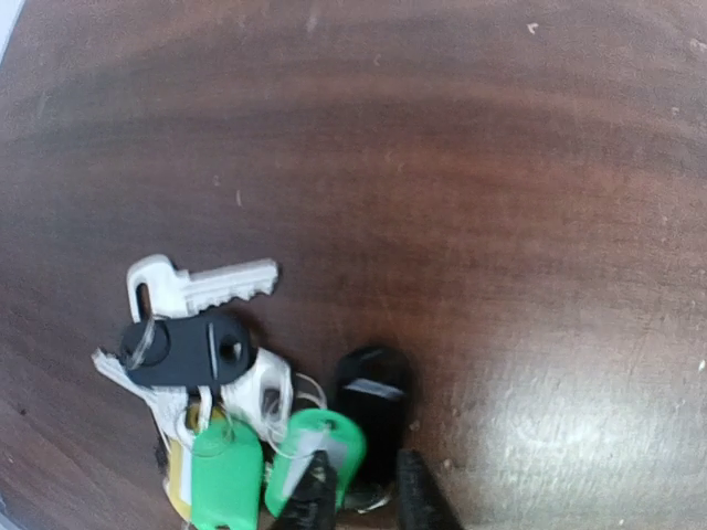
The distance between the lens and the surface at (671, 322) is 3 inches.
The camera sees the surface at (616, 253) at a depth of 3 inches.
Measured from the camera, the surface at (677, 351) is 3 inches away.
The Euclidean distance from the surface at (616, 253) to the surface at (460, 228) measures 2 inches.
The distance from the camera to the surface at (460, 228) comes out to 4 inches.
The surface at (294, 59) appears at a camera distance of 4 inches.
